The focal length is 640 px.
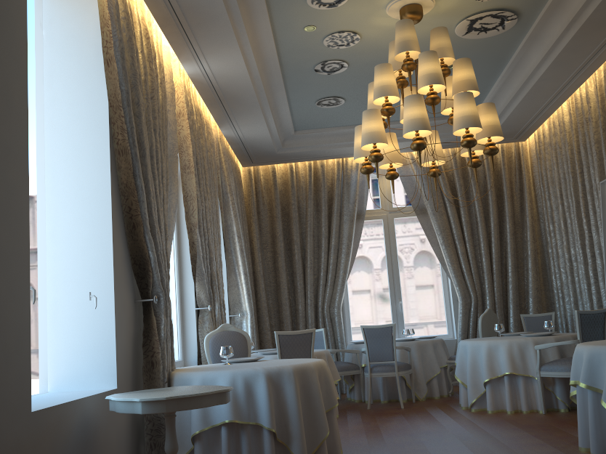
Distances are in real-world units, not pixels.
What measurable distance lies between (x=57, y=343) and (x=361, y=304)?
13566 millimetres

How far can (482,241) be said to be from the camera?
1106 cm

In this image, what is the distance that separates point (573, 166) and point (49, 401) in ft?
26.8

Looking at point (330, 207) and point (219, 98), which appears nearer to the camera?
point (219, 98)

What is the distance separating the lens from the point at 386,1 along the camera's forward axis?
6.58 m

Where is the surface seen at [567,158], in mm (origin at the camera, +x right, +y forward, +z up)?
(3946, 9829, 1021)

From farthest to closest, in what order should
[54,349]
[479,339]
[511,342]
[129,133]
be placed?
[479,339] > [511,342] > [129,133] > [54,349]

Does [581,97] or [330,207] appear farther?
[330,207]

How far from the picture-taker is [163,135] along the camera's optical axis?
622 cm

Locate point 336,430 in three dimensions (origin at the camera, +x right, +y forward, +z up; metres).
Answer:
(0.28, 5.45, -1.72)

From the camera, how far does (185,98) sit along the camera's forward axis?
7592 mm

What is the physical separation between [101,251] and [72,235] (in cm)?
27

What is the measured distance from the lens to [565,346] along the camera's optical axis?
753cm

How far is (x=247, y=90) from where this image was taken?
26.0ft

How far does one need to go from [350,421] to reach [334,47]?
172 inches

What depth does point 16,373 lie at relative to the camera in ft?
10.8

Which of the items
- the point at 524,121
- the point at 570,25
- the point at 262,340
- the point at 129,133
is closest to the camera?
the point at 129,133

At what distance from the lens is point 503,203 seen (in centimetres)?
1141

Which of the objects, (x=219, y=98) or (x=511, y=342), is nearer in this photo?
(x=511, y=342)

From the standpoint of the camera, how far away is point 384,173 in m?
11.9

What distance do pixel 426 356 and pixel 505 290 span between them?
8.40 ft

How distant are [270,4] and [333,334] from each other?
613 cm

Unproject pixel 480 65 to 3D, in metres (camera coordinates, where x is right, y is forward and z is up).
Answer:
(2.29, 8.44, 2.09)
